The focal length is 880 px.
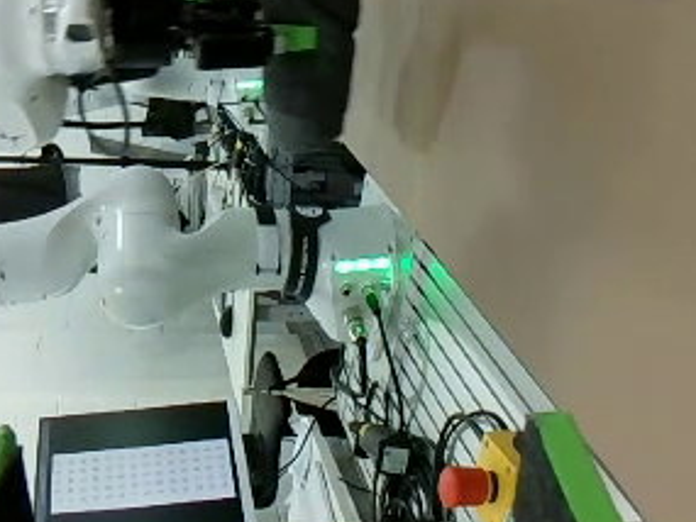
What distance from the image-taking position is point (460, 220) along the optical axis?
639mm

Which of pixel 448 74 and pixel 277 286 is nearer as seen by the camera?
pixel 448 74

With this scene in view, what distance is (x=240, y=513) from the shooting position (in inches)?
54.51

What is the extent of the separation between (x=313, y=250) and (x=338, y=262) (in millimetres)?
36

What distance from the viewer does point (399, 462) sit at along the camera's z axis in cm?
107.3

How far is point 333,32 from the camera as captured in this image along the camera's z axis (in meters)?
0.72

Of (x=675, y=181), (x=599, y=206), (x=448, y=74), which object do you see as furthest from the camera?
(x=448, y=74)

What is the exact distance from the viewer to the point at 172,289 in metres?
1.09

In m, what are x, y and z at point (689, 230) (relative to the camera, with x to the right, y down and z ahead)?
(0.155, -0.013, 0.383)

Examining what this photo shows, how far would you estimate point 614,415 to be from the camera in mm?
437

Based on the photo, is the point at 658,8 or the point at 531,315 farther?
the point at 531,315

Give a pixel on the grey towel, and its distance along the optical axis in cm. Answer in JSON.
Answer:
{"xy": [313, 18], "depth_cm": 71.6}

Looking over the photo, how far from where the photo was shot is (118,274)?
1.07 m

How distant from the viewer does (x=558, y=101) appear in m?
0.50

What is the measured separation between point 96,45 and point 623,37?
0.43m

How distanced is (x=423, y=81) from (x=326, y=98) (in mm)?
88

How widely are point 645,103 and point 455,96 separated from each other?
24.9 centimetres

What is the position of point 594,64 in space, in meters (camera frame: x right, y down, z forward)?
(0.135, -0.105, 0.463)
